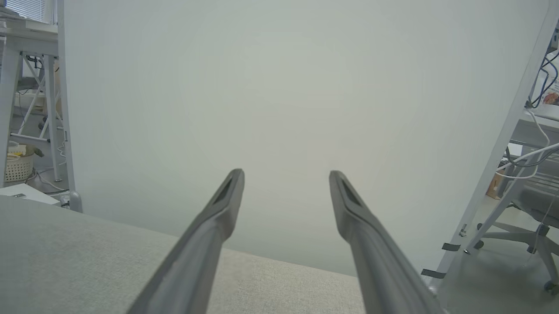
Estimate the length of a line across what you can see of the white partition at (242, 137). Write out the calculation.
True size ≈ 122.4 cm
Endpoints: (71, 137), (509, 137)
Size in pixels = 509 - 71 = 438 px
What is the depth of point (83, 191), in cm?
73.5
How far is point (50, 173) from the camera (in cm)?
131.7
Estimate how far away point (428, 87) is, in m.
0.471
